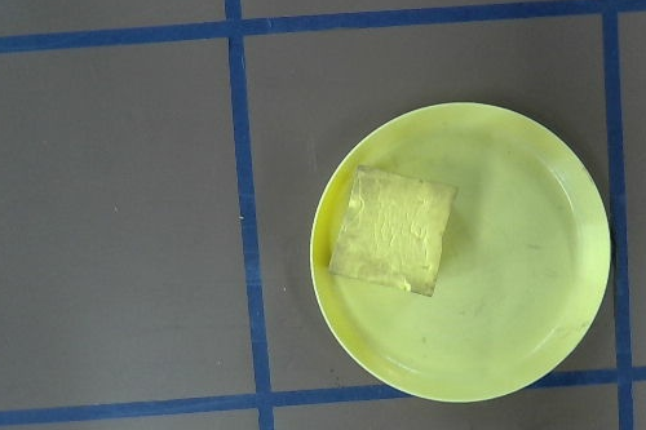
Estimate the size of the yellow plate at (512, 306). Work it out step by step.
Physical span ≈ 18.6 cm
Opposite edges: (310, 252), (609, 252)
Span in pixels = 609 - 310 = 299 px
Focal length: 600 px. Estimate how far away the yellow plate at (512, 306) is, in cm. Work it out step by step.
Depth = focal length * physical span / span in pixels = 600 * 18.6 / 299 = 37.3 cm
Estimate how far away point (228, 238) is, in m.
0.380
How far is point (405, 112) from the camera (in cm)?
37.6
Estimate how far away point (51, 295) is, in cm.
38.2
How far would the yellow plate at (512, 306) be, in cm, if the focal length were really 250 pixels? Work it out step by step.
Depth = focal length * physical span / span in pixels = 250 * 18.6 / 299 = 15.6 cm
